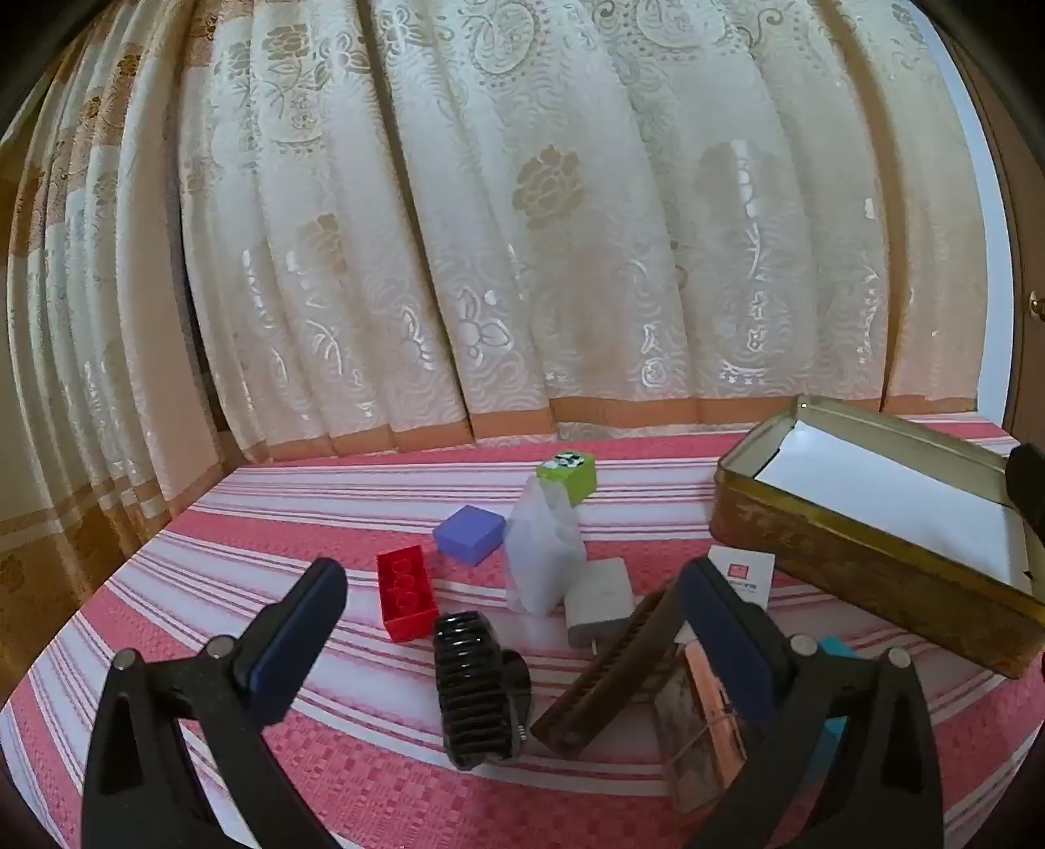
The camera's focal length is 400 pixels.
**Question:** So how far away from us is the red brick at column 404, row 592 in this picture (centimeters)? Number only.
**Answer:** 21.8

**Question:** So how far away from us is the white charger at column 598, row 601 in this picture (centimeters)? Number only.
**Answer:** 19.3

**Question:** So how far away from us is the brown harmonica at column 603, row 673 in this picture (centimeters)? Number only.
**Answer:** 14.8

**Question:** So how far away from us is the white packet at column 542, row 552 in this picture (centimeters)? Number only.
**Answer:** 20.0

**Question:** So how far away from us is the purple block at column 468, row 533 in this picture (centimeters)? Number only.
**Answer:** 27.2

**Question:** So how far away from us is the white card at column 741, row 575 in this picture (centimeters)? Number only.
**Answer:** 17.8

